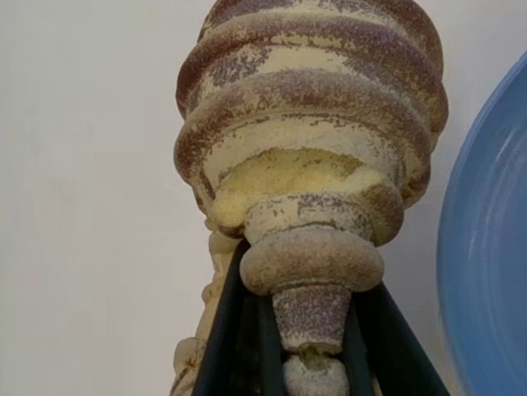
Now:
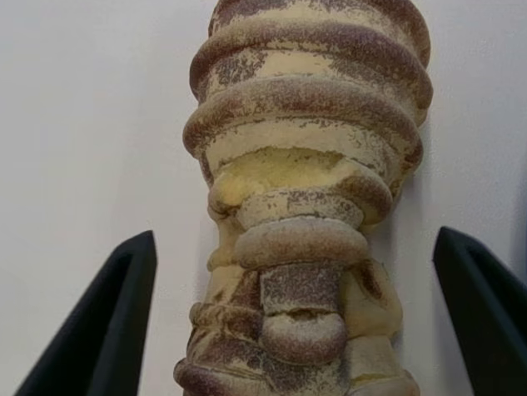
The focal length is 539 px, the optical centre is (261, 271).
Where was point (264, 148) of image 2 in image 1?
moved
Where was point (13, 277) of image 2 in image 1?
[102, 256]
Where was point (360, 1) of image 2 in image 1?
moved
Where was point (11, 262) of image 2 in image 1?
[100, 246]
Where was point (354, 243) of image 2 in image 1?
moved
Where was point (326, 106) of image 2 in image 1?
moved
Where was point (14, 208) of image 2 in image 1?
[100, 207]
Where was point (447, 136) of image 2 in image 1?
hidden
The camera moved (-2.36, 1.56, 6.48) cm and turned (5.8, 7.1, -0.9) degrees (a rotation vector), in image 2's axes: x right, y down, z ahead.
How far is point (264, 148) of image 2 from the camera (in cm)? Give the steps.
Match in image 1: it moved, so can't triangulate
Depth ≈ 10.1 cm
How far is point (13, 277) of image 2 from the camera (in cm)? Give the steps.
Match in image 1: (102, 256)
Lens distortion: small
Without the rotation = (102, 256) rotated by (-5.8, -7.1, 0.9) degrees = (26, 308)
Shift in y = 308 − 277 = 31 px
Pixels from centre = 308 − 271 = 37 px
Depth = (focal length × move down − pixels from centre × move ahead) ÷ shift = (539 × 1.56 − 37 × 6.48) ÷ 31 = (840.84 − 239.76) ÷ 31 = 601.08 ÷ 31 = 19.4 cm
